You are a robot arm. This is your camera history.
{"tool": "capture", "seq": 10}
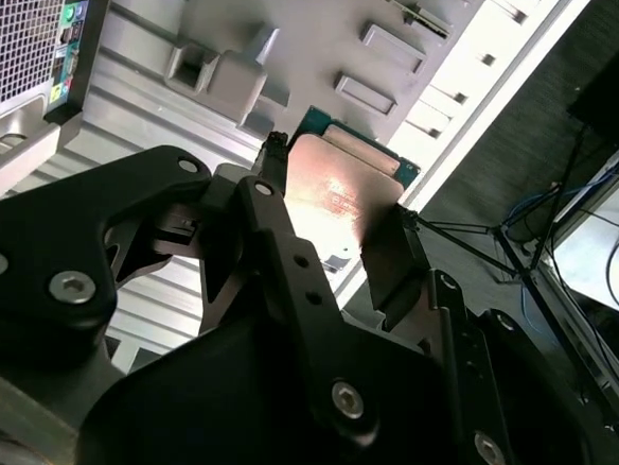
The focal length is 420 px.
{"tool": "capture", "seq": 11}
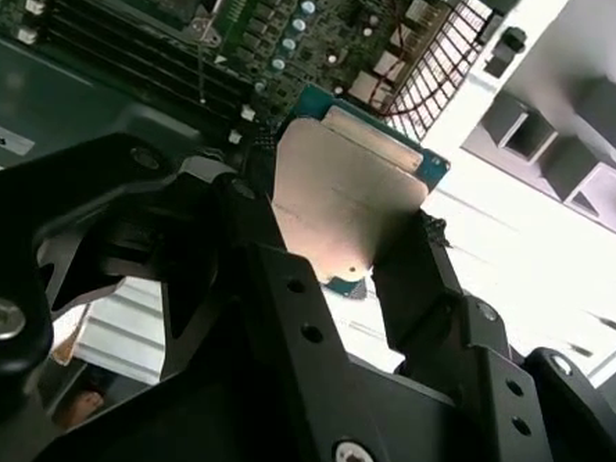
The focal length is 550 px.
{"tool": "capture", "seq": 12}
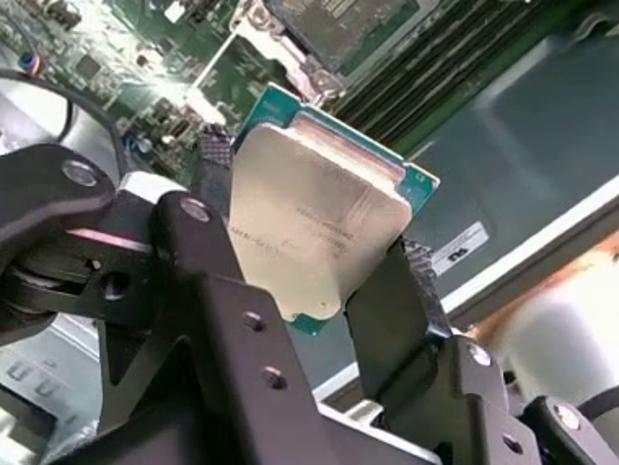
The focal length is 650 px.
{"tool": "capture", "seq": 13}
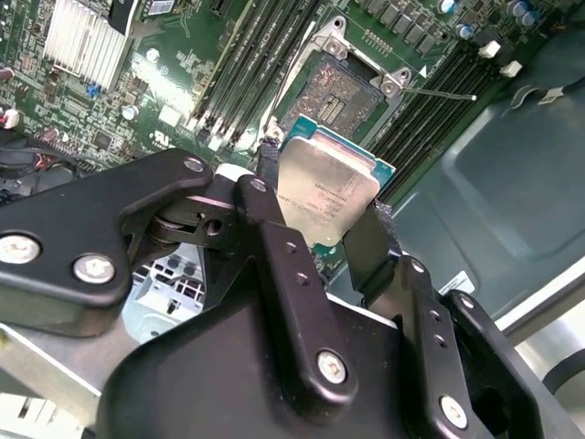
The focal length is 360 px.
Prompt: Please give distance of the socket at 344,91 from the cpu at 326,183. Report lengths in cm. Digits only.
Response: 13.1

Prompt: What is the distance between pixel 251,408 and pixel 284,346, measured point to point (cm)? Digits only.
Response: 1.2

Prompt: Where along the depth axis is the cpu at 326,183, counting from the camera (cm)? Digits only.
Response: 14.4

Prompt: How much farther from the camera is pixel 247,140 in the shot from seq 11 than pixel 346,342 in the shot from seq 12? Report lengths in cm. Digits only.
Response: 10.0

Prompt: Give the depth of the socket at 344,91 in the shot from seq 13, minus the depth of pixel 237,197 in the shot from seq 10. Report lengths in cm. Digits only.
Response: 14.4

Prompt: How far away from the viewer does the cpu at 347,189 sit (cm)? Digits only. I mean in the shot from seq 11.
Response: 14.7

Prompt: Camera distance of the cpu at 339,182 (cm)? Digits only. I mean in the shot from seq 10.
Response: 14.4

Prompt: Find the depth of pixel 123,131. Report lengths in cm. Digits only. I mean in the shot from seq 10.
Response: 41.6

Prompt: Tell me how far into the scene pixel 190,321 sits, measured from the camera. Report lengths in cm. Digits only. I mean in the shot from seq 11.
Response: 9.9

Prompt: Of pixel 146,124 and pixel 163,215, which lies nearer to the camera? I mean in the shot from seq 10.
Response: pixel 163,215

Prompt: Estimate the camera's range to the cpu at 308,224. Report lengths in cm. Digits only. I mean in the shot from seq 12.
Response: 14.8

